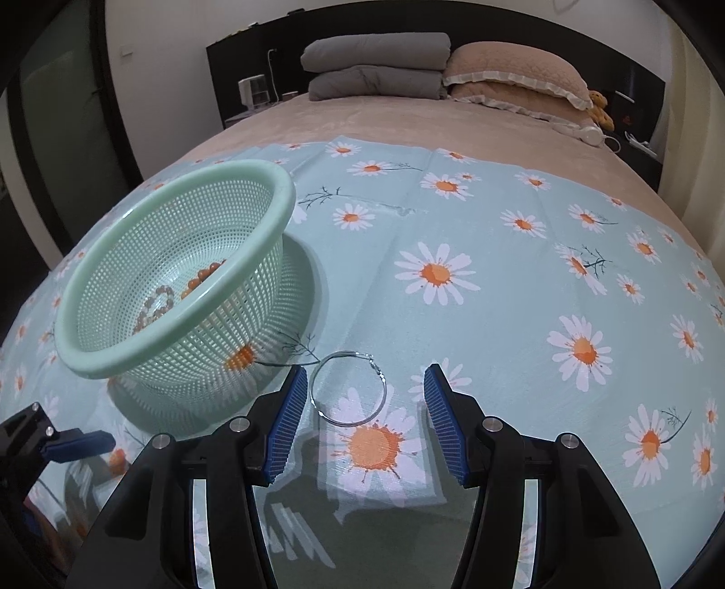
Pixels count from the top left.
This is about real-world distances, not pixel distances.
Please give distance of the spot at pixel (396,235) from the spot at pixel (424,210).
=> around 5.4 centimetres
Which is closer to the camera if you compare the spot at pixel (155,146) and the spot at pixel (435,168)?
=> the spot at pixel (435,168)
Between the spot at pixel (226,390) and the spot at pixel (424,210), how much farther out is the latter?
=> around 11.2 centimetres
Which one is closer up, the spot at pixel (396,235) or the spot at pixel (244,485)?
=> the spot at pixel (244,485)
